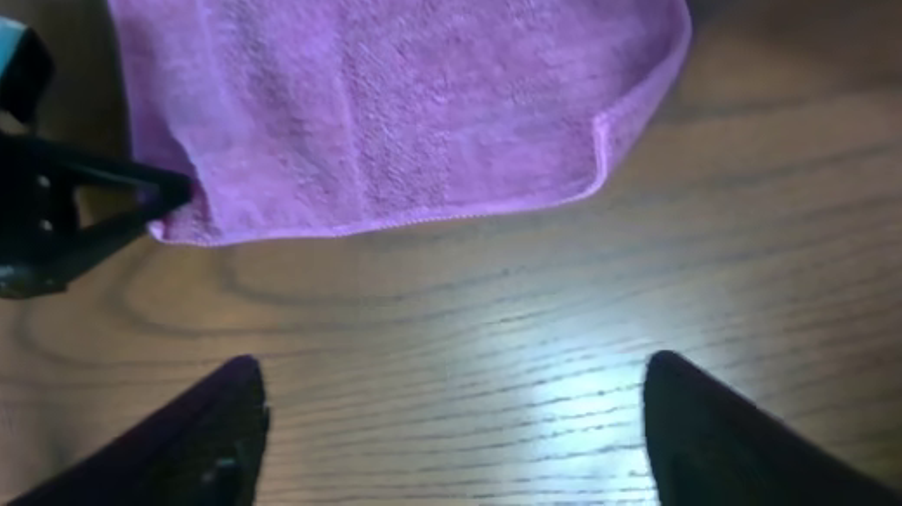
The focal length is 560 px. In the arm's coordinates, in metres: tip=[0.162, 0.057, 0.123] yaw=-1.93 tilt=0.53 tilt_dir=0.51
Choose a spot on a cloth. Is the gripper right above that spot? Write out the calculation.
Cloth: pixel (403, 40)
Where the gripper would land: (592, 250)
Error right in the picture: about -0.083 m
Error up in the picture: about 0.086 m
Picture right, in the arm's axes = (cos(yaw), sin(yaw)) = (cos(-1.93), sin(-1.93)) = (-0.352, -0.936)
Picture up, in the arm's axes = (-sin(yaw), cos(yaw)) = (0.936, -0.352)
Move = error right * picture right + error up * picture up = -0.083 * (-0.352, -0.936) + 0.086 * (0.936, -0.352) = (0.110, 0.047) m
Target = tip + move = (0.162, 0.057) + (0.110, 0.047) = (0.272, 0.104) m
Distance to move = sqrt(0.110^2 + 0.047^2) = 0.120 m
Lined up (within 0.02 m)? 0.120 >= 0.02, so no
